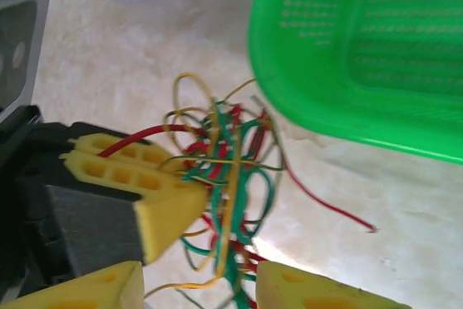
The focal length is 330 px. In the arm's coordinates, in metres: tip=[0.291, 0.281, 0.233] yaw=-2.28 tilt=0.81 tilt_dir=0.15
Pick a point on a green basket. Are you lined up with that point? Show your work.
Green basket: pixel (357, 29)
Spot straight below the gripper: (365, 203)
Offset right in the picture ≈ -0.001 m
Offset up in the picture ≈ 0.143 m
Picture right, in the arm's axes = (cos(yaw), sin(yaw)) = (cos(-2.28), sin(-2.28)) = (-0.651, -0.759)
Picture up, in the arm's axes = (-sin(yaw), cos(yaw)) = (0.759, -0.651)
Move = offset right × picture right + offset up × picture up = -0.001 × (-0.651, -0.759) + 0.143 × (0.759, -0.651) = (0.109, -0.092) m
Target = tip + move = (0.291, 0.281) + (0.109, -0.092) = (0.400, 0.189) m
Distance to move = √(0.109² + (-0.092)²) = 0.143 m
Lined up (within 0.02 m)? 0.143 ≥ 0.02, so no
